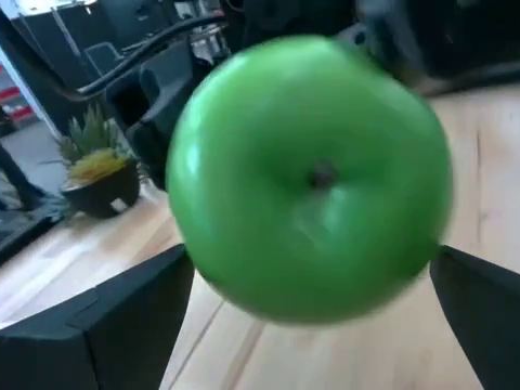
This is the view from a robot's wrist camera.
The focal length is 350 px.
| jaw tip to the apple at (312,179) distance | 33 mm. |
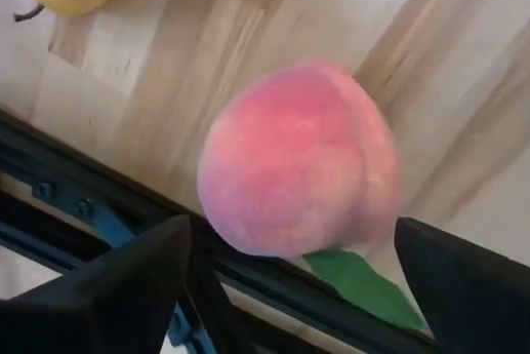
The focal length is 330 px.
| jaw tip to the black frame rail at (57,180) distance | 131 mm. |
